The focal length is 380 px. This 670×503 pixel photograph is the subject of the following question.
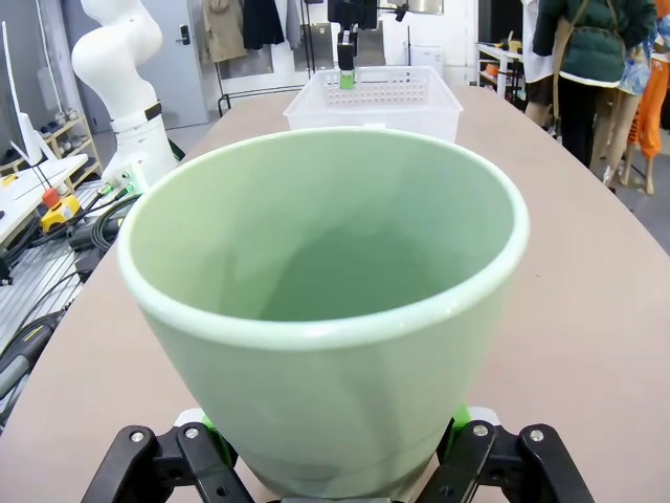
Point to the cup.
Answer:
(335, 314)

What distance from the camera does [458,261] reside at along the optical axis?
0.360 ft

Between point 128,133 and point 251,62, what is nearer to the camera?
point 128,133

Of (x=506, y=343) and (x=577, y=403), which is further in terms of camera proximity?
(x=506, y=343)

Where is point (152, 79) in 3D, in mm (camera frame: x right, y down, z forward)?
(-1868, -1869, 3220)

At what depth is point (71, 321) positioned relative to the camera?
283mm

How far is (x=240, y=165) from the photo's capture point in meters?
0.111

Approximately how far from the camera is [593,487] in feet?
0.490

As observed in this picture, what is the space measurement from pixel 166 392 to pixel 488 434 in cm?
20.8

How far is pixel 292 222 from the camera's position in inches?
5.05

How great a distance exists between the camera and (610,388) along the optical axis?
195 mm

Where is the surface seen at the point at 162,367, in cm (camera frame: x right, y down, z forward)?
(-12.3, 7.2, 24.3)

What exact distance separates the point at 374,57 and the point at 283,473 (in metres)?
3.996

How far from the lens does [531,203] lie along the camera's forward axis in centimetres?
37.1

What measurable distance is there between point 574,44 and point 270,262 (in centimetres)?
175.8

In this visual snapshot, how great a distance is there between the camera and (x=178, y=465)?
8.8 cm

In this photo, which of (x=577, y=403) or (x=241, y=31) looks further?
(x=241, y=31)

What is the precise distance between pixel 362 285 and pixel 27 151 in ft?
2.937
